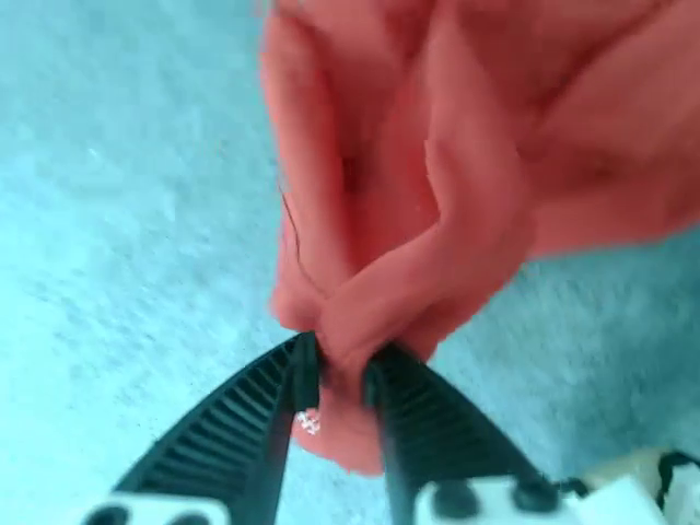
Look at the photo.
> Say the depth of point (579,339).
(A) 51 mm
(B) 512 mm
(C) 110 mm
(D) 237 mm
(D) 237 mm
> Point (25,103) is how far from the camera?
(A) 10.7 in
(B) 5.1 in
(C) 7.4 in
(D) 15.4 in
(A) 10.7 in
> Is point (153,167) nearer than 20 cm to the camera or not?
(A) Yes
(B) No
(B) No
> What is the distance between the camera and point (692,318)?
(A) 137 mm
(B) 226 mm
(B) 226 mm
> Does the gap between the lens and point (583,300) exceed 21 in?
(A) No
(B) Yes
(A) No
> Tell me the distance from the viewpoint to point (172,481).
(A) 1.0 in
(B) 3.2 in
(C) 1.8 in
(B) 3.2 in
